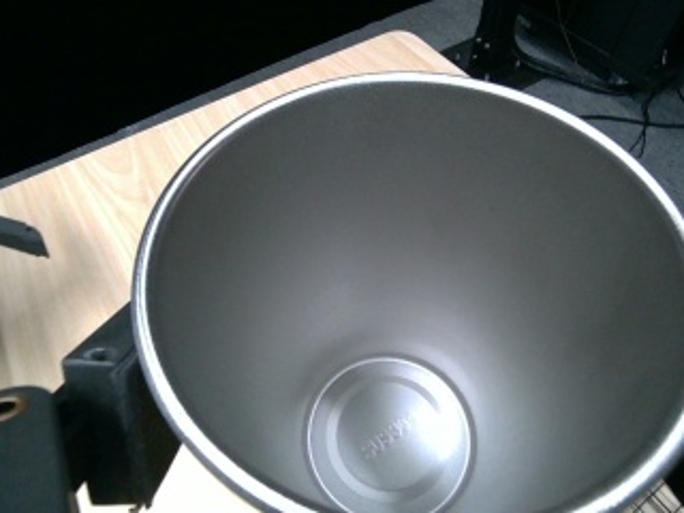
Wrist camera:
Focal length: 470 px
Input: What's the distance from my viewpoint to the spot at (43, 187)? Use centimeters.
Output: ~42.7cm.
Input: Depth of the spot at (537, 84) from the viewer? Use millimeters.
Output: ~1510mm.
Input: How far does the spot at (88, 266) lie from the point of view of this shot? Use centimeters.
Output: ~37.8cm.
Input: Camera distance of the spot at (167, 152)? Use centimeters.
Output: ~44.5cm.
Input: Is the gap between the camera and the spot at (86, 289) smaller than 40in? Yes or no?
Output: Yes.
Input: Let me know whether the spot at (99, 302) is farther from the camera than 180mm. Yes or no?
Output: Yes.
